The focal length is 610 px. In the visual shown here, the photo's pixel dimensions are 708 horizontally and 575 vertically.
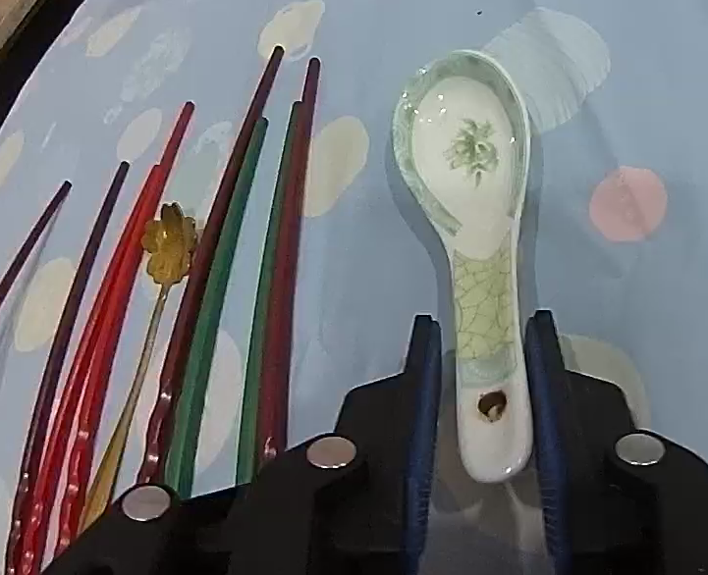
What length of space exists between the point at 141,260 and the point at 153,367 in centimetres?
4.9

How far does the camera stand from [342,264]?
0.547 feet

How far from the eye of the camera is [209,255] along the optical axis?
195mm

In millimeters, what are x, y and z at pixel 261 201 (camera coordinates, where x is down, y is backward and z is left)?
(-27, -199, 31)

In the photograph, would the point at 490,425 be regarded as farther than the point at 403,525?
Yes

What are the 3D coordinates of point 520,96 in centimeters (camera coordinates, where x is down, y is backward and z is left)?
(-4.9, -14.6, -4.2)

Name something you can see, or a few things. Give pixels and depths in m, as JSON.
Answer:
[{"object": "ceramic soup spoon", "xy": [469, 154], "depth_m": 0.150}]

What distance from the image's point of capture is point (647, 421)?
0.11 metres

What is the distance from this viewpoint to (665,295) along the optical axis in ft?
0.38

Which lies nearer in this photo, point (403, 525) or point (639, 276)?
point (403, 525)

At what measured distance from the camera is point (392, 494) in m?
0.08

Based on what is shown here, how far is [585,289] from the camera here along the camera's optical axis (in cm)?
12.6

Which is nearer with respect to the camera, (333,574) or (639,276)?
(333,574)

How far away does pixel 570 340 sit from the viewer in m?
0.12

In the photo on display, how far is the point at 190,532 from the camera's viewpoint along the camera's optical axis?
78mm

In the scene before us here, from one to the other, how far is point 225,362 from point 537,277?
0.303 feet

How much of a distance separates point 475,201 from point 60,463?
17.0cm

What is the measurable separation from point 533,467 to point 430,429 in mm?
36
